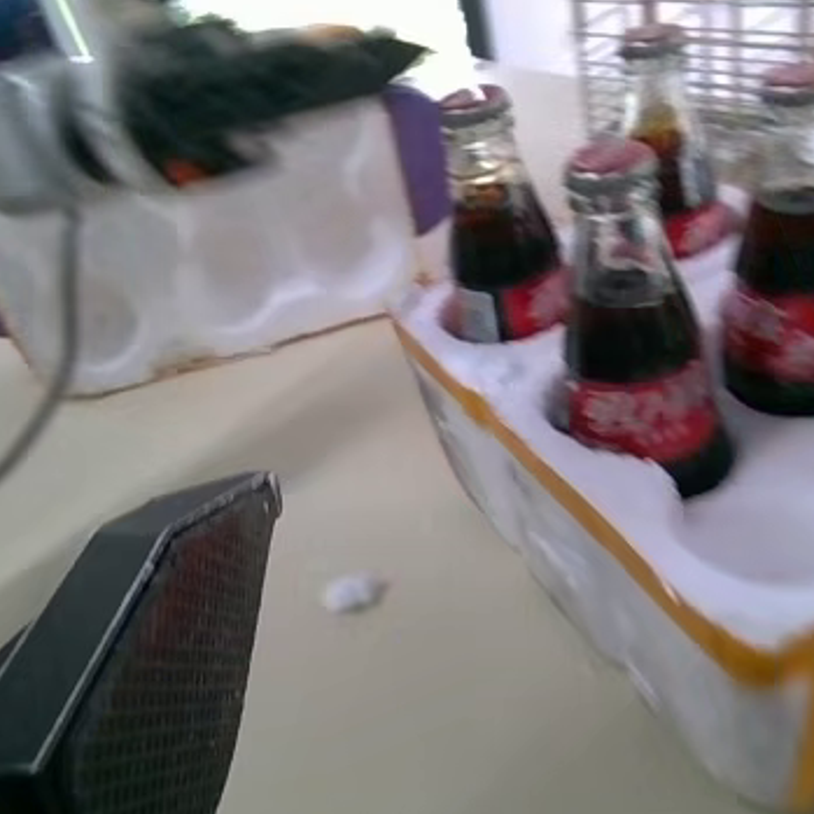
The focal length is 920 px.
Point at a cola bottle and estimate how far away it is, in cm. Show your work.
Location: (640, 393)
Opposite edges: (568, 338), (690, 306)
Size in pixels = √((690 − 568)² + (338 − 306)²) = 126 px
True size ≈ 4.1 cm
Depth = focal length × true size ÷ size in pixels = 920 × 4.1 ÷ 126 = 29.9 cm
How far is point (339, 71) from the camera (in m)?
0.36
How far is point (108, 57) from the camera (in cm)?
34.7
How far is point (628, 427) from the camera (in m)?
0.31
